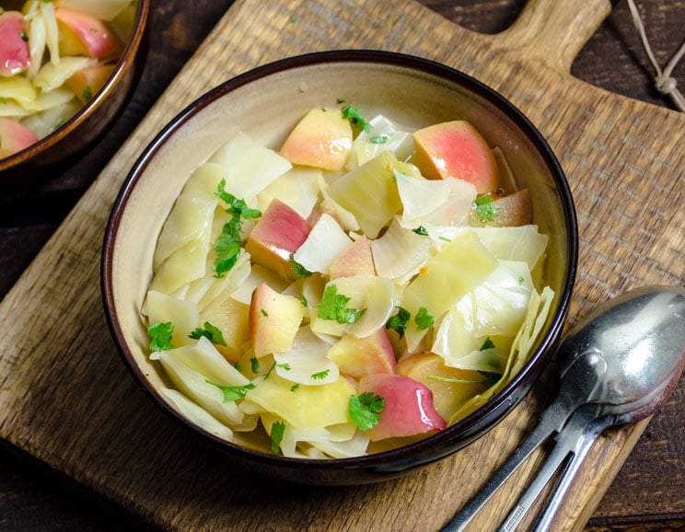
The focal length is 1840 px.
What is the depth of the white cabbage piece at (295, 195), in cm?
75.4
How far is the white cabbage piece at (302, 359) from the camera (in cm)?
70.9
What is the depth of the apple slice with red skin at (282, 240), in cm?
73.0
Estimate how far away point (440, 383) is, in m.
0.708
